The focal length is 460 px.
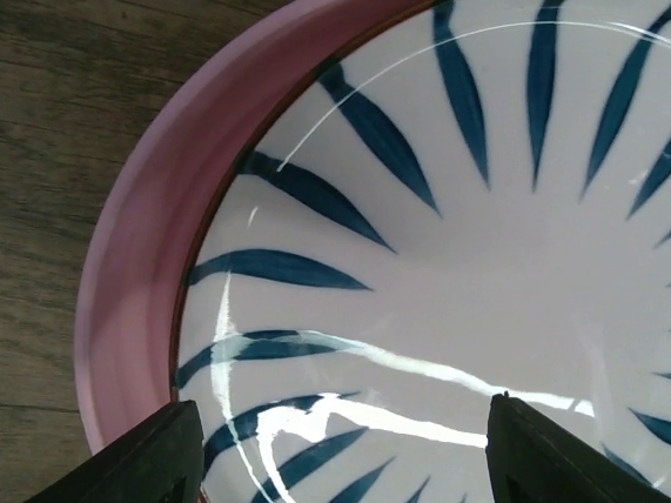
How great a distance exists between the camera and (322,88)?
103 millimetres

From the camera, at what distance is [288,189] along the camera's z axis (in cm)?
11.3

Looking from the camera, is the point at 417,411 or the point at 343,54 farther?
the point at 417,411

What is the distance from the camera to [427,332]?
0.446 feet

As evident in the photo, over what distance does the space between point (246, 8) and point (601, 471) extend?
127 millimetres

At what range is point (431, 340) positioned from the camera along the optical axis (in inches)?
5.39

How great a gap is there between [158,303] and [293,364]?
0.04 meters

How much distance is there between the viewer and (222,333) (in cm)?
12.0

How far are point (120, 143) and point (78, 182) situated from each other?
0.01m

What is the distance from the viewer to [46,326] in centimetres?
12.9

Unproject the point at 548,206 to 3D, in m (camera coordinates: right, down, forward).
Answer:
(0.061, -0.013, 0.130)

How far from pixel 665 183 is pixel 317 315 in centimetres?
10.8

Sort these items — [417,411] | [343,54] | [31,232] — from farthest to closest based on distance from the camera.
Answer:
[417,411], [31,232], [343,54]

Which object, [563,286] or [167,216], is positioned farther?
[563,286]

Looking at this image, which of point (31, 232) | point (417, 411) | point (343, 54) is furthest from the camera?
point (417, 411)

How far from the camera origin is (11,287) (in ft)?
0.41

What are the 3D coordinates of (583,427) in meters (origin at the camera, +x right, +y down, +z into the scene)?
(0.084, 0.060, 0.153)

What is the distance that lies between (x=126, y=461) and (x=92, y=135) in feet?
0.29

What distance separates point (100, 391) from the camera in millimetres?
110

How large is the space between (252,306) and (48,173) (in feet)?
0.21

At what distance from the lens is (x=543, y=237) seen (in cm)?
13.3

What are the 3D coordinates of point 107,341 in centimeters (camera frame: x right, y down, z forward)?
(-5.4, 2.1, 10.9)
